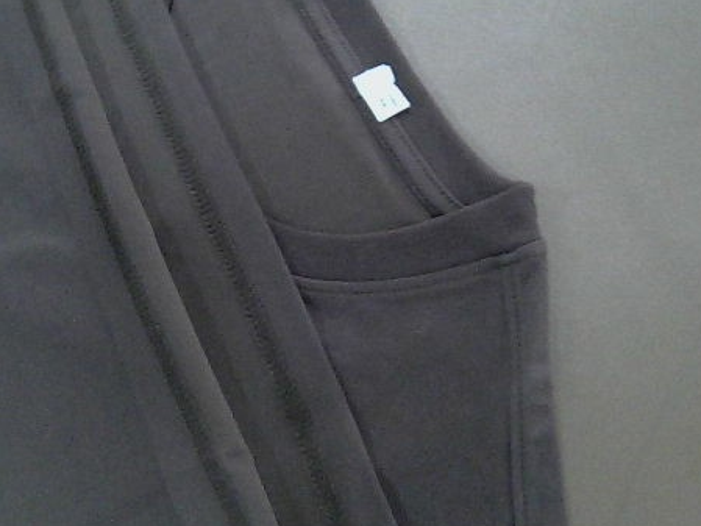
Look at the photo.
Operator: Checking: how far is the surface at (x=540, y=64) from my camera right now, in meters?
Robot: It's roughly 0.241 m from the lens.
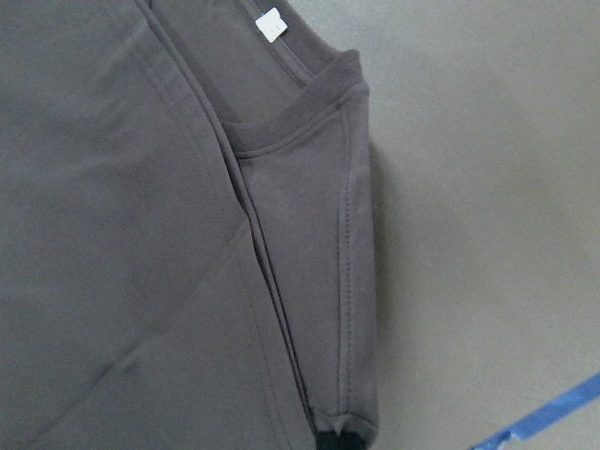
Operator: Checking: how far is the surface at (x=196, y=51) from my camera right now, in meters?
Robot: It's roughly 0.286 m from the lens.
